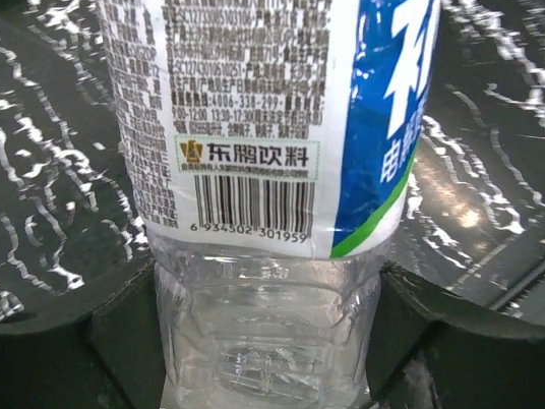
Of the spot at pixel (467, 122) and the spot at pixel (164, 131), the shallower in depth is the spot at pixel (164, 131).
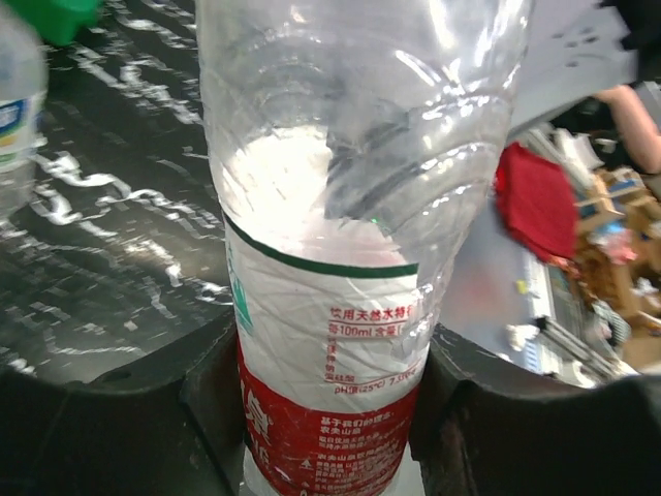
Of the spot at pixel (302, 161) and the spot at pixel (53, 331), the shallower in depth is the spot at pixel (302, 161).
